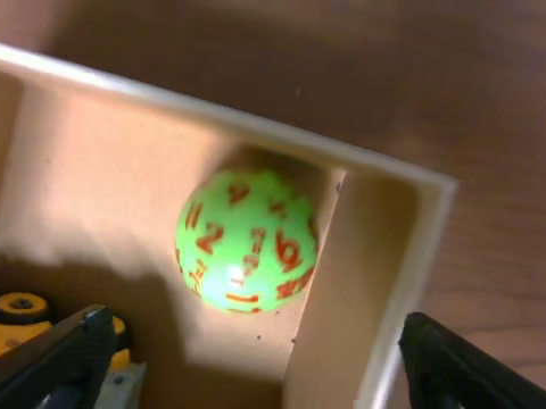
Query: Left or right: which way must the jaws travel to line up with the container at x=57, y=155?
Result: Left
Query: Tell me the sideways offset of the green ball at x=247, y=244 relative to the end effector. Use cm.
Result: Left: 0.3 cm
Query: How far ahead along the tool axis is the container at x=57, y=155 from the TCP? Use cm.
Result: 12.2 cm
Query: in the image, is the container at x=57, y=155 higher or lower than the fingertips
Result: Higher
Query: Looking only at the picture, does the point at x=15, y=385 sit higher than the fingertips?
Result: No
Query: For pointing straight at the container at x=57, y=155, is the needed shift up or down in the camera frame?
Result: Up
